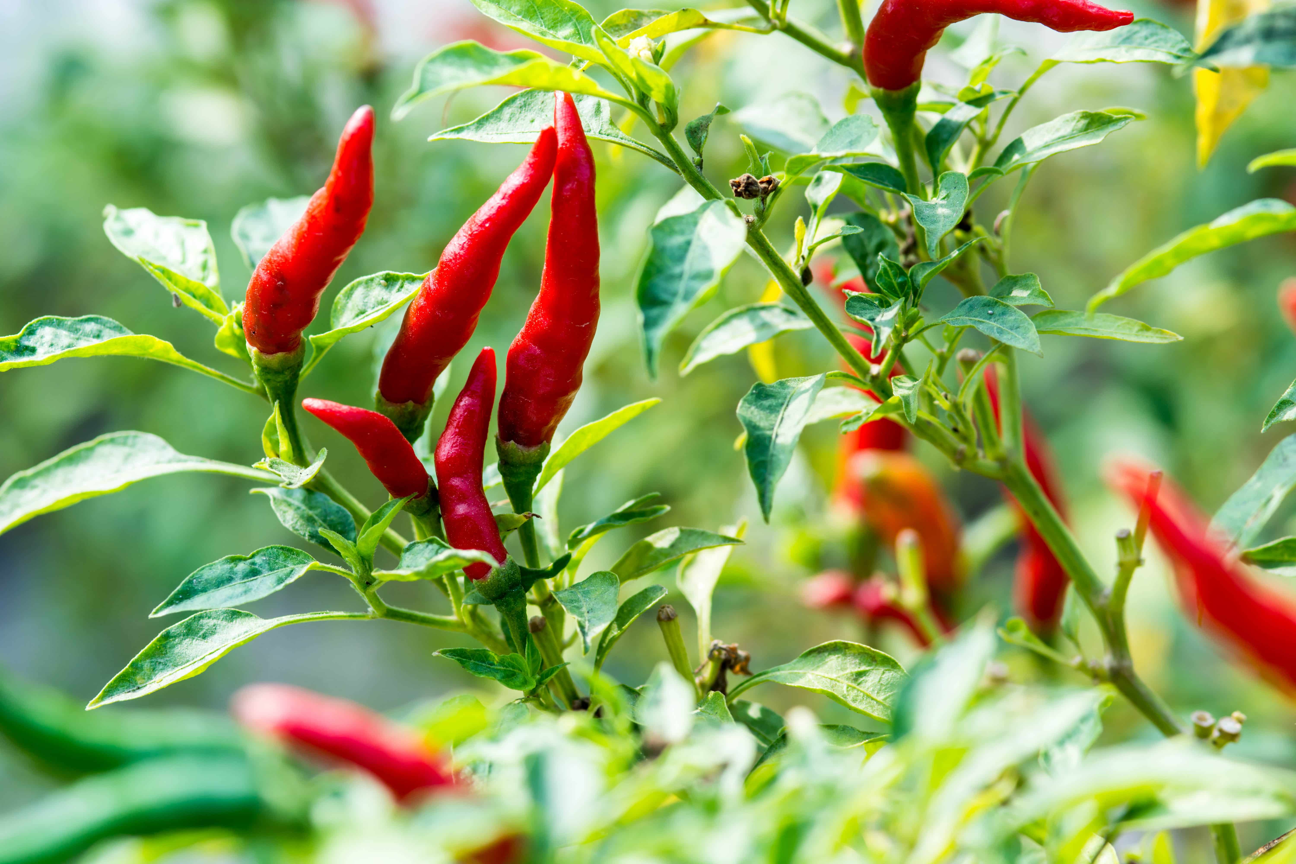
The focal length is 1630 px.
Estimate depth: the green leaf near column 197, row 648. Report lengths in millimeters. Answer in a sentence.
The camera is 236 millimeters from the green leaf near column 197, row 648.
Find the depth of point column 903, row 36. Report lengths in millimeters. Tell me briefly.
Around 245 millimeters.
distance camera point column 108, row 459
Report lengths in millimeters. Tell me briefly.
About 243 millimeters.
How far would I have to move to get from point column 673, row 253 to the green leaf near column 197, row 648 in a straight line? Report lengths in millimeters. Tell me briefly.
roughly 92 millimeters
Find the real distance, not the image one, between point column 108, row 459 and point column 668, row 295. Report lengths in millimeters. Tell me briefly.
About 96 millimeters, straight-line.
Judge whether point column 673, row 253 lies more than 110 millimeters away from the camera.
Yes.
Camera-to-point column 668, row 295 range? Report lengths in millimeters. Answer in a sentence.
It's roughly 199 millimeters from the lens.
